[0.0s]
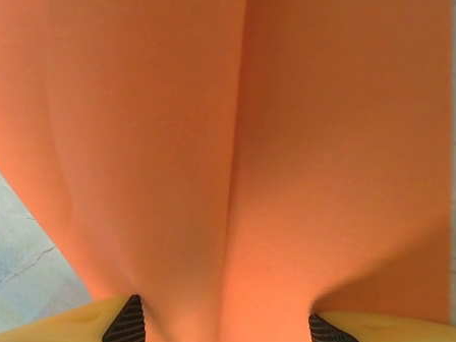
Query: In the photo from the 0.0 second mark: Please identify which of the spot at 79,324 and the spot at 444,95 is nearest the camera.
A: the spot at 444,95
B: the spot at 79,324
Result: A
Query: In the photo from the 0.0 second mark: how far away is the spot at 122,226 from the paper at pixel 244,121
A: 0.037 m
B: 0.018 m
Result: A
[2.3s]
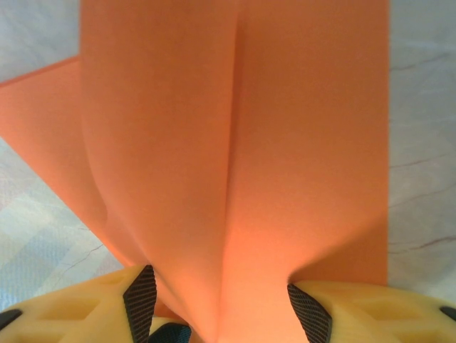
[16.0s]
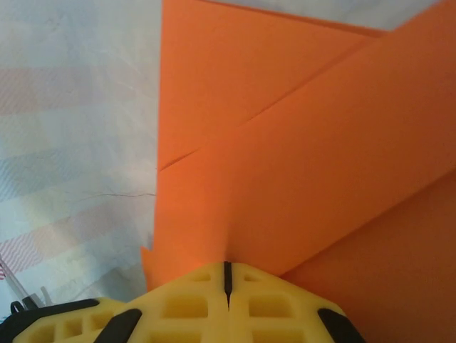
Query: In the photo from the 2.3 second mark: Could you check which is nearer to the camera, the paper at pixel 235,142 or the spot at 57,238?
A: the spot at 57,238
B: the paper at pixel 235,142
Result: B
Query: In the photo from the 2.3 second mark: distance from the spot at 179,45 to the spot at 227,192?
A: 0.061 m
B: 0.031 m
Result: B
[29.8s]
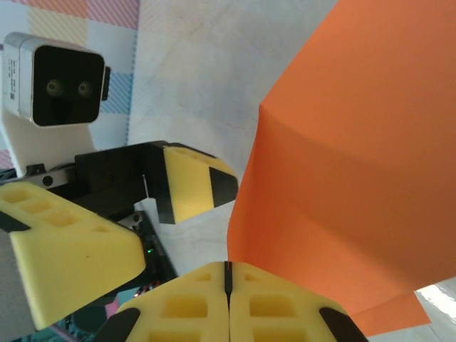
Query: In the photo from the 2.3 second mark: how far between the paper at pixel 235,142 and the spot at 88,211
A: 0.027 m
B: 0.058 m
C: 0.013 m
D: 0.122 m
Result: B
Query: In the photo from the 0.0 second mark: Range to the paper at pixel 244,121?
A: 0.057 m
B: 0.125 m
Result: A
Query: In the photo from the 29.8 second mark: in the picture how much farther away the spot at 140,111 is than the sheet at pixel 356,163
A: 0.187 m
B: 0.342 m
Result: B
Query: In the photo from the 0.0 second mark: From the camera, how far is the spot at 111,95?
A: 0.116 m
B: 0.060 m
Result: B
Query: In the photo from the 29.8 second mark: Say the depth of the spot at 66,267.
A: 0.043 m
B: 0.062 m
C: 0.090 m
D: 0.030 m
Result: C
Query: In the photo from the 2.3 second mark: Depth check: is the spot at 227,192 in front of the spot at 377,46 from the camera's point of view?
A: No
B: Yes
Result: A
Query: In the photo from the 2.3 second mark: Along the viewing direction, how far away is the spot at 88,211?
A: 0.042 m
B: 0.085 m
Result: B
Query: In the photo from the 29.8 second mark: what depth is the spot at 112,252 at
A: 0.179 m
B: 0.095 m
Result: B
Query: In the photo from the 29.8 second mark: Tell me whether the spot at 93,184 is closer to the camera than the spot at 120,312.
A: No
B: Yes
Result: A
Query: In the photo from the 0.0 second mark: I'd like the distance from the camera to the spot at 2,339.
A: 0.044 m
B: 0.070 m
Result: B
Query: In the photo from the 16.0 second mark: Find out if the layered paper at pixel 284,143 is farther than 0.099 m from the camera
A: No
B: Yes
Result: A
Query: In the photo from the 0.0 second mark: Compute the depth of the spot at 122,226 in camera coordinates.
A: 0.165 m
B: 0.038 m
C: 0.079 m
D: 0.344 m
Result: C
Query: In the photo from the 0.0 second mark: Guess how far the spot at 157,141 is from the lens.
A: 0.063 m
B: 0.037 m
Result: A
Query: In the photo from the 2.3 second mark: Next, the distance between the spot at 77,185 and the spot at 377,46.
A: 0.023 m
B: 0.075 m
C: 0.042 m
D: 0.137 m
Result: B
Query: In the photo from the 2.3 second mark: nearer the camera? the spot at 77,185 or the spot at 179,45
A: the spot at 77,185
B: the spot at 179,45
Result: B
